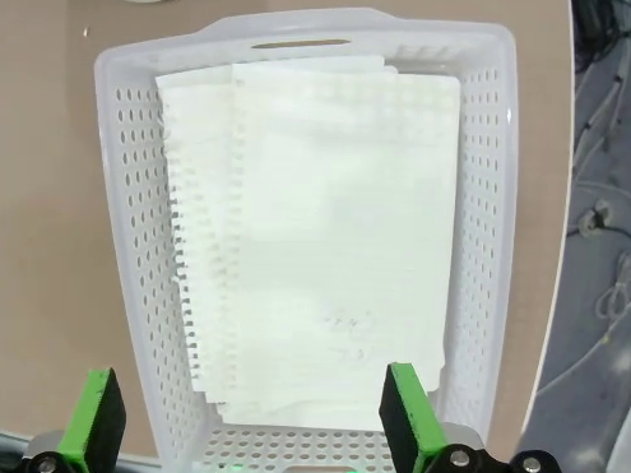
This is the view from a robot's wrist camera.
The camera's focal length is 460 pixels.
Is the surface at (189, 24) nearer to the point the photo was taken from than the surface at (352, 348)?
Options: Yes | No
Yes
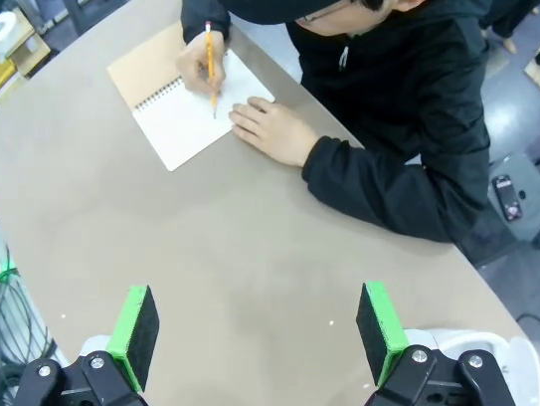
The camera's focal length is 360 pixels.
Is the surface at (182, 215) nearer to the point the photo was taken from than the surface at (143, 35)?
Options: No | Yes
Yes
